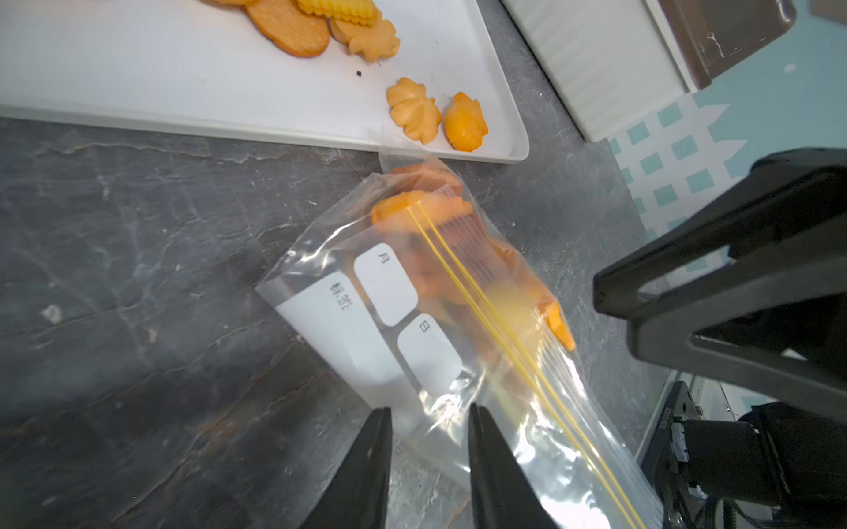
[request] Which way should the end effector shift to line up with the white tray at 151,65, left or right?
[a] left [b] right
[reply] a
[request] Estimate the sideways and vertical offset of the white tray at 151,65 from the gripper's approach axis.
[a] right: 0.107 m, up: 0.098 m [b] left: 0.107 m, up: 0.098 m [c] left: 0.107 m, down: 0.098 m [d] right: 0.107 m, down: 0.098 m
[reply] b
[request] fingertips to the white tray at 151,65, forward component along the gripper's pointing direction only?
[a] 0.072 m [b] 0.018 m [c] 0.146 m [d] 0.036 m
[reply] a
